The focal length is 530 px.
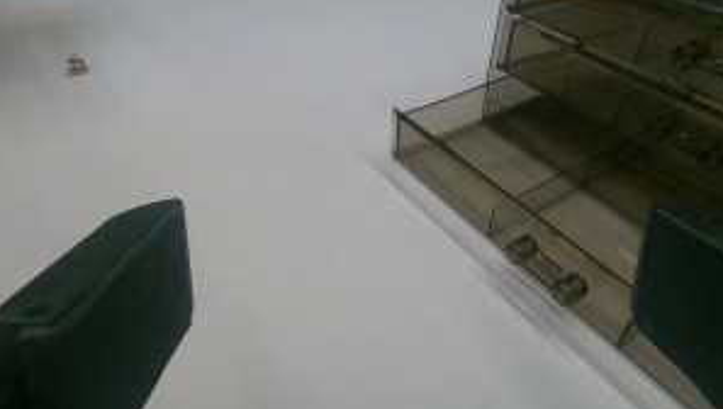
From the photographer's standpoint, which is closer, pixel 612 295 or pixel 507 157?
pixel 612 295

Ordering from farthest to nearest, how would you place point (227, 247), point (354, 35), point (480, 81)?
point (354, 35), point (480, 81), point (227, 247)

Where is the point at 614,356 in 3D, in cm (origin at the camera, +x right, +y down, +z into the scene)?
(9.5, 5.7, 20.2)

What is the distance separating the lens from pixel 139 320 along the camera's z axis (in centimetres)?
7.5

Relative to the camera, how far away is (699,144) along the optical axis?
0.220m

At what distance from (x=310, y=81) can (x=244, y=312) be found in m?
0.201

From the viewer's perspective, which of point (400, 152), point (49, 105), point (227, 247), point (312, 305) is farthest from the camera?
point (49, 105)

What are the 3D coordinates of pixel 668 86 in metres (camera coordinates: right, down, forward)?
(0.129, -0.050, 0.222)

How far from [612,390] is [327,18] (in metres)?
0.372

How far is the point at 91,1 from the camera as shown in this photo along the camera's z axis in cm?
47.6

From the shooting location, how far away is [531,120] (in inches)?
11.67

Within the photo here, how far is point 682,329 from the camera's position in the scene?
8.4 cm

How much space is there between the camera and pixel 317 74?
37.5 centimetres

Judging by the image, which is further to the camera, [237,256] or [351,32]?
[351,32]

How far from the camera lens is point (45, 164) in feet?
0.929

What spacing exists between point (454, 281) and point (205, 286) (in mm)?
105

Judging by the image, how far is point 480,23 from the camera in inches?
18.02

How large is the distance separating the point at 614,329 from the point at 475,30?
31.2cm

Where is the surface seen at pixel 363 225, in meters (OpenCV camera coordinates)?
(0.001, 0.010, 0.254)

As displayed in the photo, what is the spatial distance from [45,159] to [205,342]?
163 mm

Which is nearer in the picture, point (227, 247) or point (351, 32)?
point (227, 247)

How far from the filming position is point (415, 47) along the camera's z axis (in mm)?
413

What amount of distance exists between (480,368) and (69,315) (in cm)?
16.3
